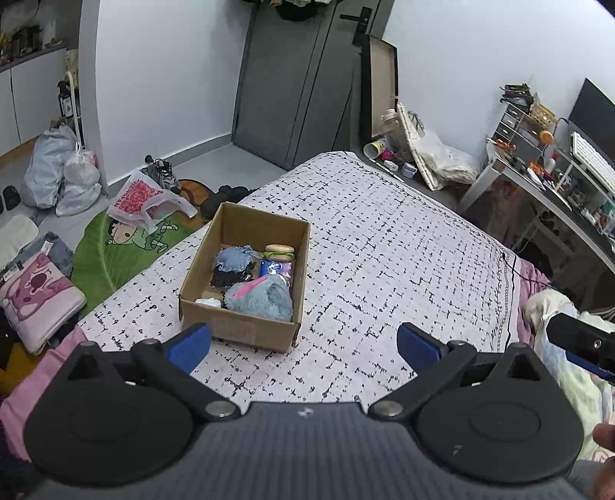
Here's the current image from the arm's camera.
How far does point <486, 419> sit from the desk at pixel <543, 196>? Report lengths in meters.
approx. 0.896 meters
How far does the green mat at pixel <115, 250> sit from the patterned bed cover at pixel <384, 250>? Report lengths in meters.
approx. 0.973 meters
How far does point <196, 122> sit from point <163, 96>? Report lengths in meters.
approx. 0.305 meters
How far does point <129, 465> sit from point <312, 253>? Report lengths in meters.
approx. 0.512 meters
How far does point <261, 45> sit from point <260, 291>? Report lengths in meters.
approx. 1.514 meters
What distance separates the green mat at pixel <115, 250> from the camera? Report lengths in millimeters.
approx. 942 millimeters
